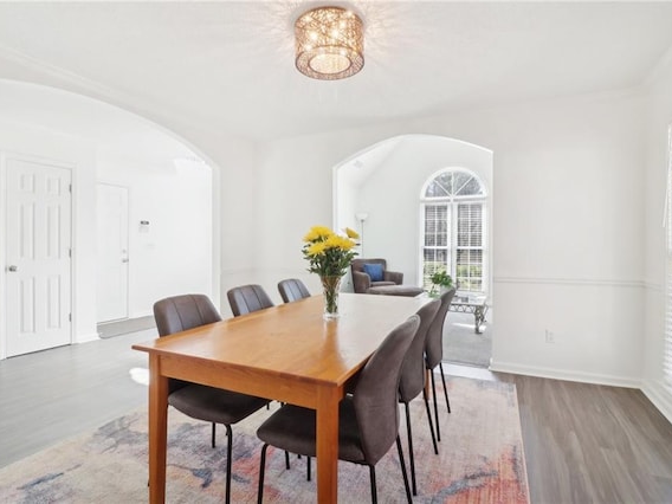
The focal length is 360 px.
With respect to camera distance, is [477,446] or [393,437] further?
[477,446]

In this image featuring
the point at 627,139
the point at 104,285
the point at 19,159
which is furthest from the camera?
the point at 104,285

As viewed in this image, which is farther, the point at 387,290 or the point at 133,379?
the point at 387,290

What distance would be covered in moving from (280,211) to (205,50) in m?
2.41

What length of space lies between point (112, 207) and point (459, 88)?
510 centimetres

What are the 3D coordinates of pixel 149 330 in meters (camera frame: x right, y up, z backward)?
(-2.60, -1.10, -5.02)

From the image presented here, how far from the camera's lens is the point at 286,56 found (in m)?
2.49

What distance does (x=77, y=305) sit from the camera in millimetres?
4407

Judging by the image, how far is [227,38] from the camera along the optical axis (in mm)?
2262

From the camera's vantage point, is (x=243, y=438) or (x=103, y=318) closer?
(x=243, y=438)

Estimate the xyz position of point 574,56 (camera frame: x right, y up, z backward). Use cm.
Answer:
(163, 134, -254)

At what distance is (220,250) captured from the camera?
4.30m

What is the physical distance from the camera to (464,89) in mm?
3083

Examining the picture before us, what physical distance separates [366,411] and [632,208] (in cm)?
314

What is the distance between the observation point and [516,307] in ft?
11.5

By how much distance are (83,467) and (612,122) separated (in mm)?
4499

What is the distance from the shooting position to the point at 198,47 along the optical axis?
2.38 metres

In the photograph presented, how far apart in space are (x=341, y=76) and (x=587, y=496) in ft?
8.60

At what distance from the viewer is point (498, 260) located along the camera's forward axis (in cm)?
355

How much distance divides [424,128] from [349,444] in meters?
3.30

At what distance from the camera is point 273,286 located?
186 inches

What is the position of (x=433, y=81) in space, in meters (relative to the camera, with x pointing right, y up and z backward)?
(0.77, 1.35, -2.90)

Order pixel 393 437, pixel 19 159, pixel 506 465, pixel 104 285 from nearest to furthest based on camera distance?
pixel 393 437 → pixel 506 465 → pixel 19 159 → pixel 104 285
